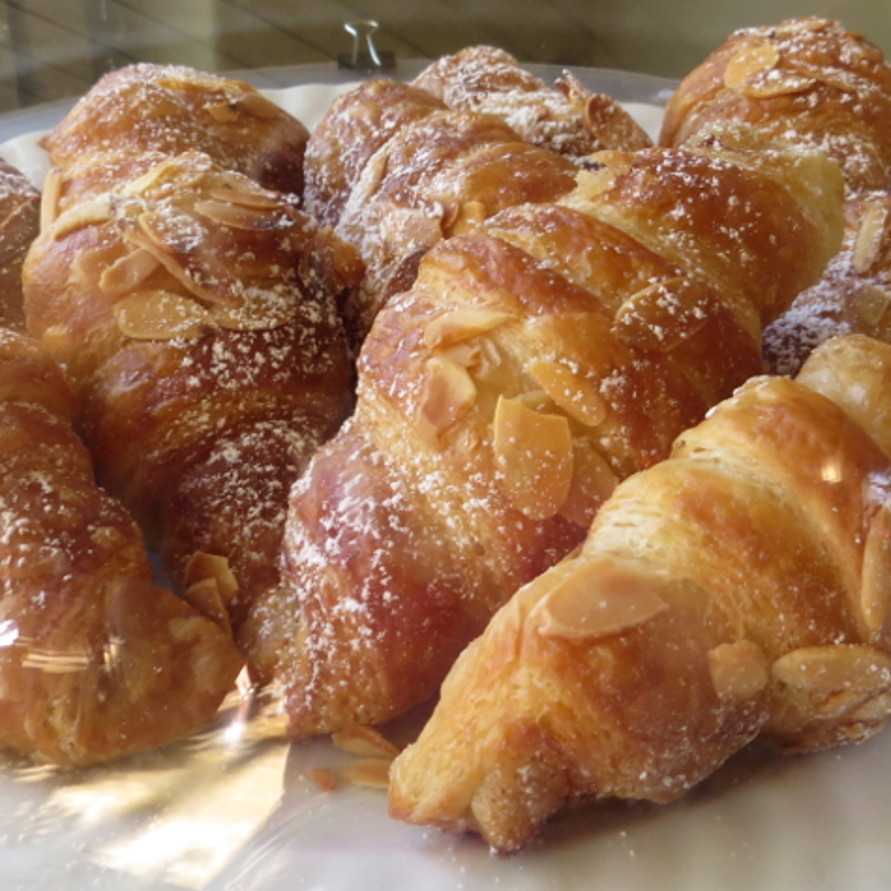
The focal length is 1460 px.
<question>i need the depth for the sliced almond seen at column 599, row 601</question>
<answer>219 millimetres</answer>
<question>What is the direct line distance between the sliced almond seen at column 599, row 601 and the golden brown pastry seen at column 745, row 591?</question>
<answer>24 millimetres</answer>
<question>Give the depth of the golden brown pastry seen at column 745, row 591 relative to the camera.</question>
<answer>226 millimetres</answer>
